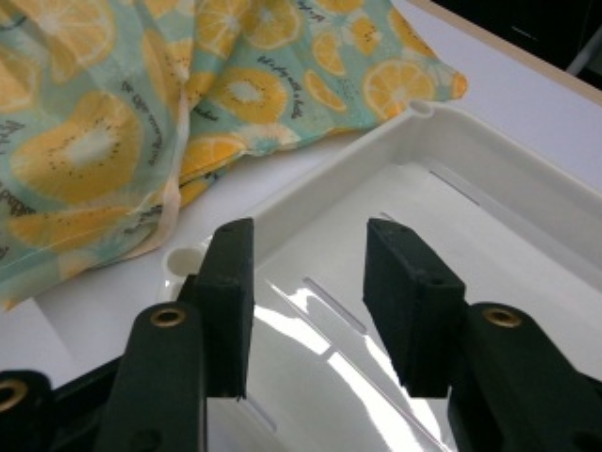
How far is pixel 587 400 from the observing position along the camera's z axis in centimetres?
5.4

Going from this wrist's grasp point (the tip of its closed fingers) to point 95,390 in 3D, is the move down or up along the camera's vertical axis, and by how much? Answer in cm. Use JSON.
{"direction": "down", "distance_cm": 2.0}

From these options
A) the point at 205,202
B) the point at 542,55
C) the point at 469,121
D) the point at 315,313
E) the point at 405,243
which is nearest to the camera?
the point at 405,243

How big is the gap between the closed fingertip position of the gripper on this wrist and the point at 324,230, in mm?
100

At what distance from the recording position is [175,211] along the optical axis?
6.90 inches

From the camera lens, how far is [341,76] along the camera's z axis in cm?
26.1

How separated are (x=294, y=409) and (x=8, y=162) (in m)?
0.134

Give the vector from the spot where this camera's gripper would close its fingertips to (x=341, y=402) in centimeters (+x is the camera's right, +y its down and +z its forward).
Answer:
(1.4, 6.2, 4.7)

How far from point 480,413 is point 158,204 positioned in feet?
0.457

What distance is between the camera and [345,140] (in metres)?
0.263

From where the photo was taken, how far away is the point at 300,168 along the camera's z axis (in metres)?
0.238

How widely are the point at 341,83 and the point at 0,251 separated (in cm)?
20.5

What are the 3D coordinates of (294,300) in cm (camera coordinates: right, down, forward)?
(-0.3, 3.3, 18.3)

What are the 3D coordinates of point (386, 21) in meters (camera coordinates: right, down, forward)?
(0.057, -0.137, 0.277)

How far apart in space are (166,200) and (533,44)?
2.127m

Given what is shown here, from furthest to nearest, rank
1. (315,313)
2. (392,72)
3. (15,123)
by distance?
(392,72), (315,313), (15,123)

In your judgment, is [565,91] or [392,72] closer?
[392,72]

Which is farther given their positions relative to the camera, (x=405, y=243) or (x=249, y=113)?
(x=249, y=113)

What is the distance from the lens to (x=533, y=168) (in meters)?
0.230

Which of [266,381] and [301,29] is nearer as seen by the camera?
[266,381]

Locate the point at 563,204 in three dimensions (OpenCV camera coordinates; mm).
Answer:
(141, -12, 228)

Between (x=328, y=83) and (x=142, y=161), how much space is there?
0.138 metres

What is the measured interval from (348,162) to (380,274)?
117 mm

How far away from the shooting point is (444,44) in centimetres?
38.6

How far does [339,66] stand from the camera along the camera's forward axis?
10.36 inches

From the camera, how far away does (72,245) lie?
0.147 m

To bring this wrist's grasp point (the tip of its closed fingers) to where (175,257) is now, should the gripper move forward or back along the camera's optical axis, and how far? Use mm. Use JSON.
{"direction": "forward", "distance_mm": 28}
